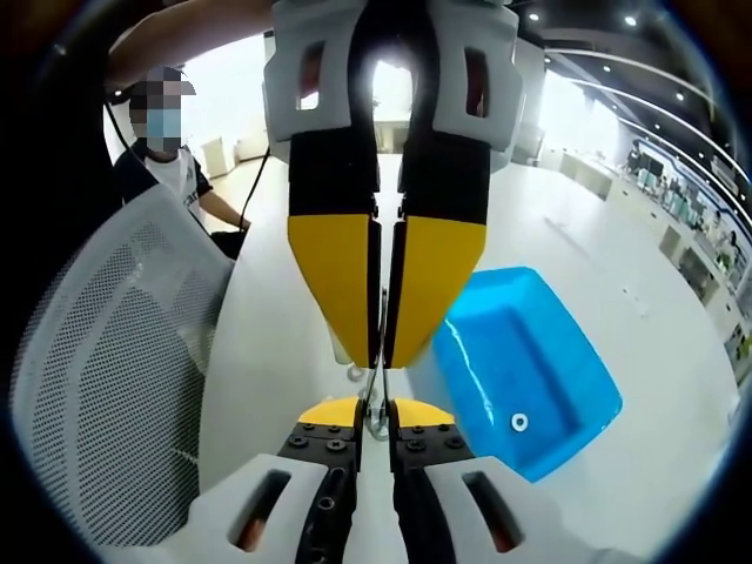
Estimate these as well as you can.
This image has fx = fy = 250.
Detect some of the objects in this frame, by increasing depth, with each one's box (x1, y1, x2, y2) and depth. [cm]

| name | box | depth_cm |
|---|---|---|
| white ring | [511, 412, 529, 432] | 15.2 |
| blue plastic tray | [434, 268, 623, 482] | 17.2 |
| white ring | [347, 364, 365, 382] | 19.3 |

